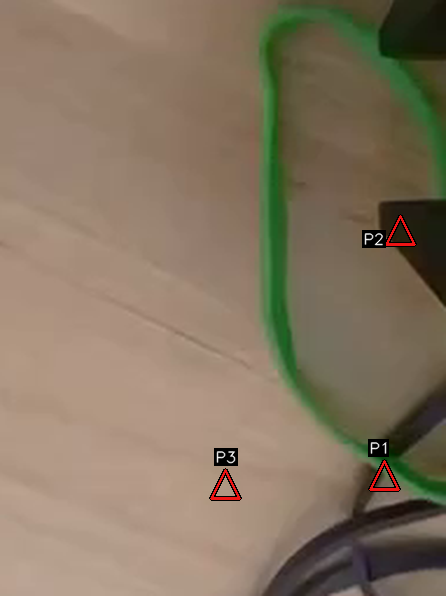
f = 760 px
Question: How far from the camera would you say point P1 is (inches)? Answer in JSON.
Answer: {"result_in": 4.7}

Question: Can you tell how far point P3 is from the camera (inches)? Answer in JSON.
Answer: {"result_in": 4.8}

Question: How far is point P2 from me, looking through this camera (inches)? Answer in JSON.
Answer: {"result_in": 3.8}

